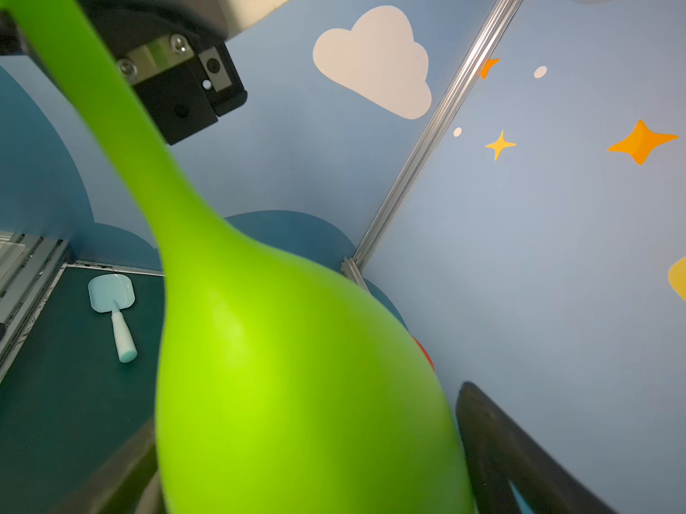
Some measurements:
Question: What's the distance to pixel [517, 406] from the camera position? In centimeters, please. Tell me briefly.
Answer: Relative to the camera, pixel [517, 406] sits at a depth of 52.0 cm.

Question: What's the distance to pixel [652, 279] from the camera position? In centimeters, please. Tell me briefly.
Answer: Relative to the camera, pixel [652, 279] sits at a depth of 40.8 cm.

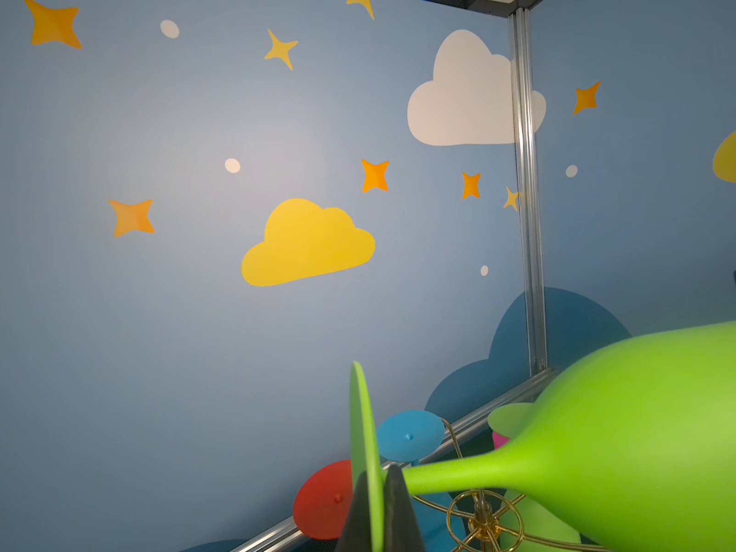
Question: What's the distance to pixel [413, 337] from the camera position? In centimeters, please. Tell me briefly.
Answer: Relative to the camera, pixel [413, 337] sits at a depth of 67.8 cm.

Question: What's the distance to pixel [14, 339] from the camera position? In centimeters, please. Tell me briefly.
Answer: Relative to the camera, pixel [14, 339] sits at a depth of 38.9 cm.

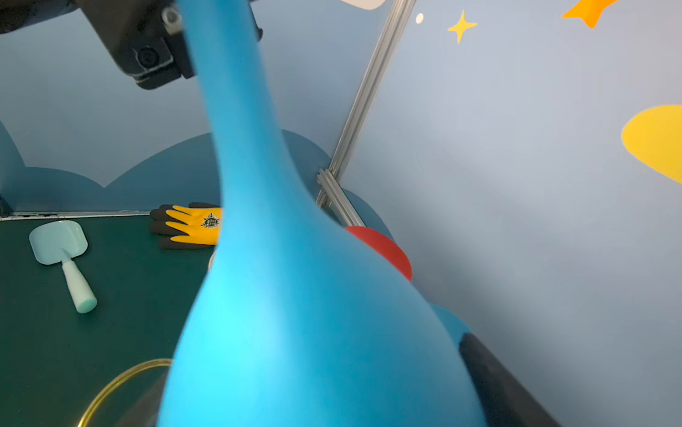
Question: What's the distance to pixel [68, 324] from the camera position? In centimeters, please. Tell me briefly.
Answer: Relative to the camera, pixel [68, 324] sits at a depth of 46.6 cm.

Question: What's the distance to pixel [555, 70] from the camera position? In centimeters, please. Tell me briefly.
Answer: Relative to the camera, pixel [555, 70] sits at a depth of 44.8 cm.

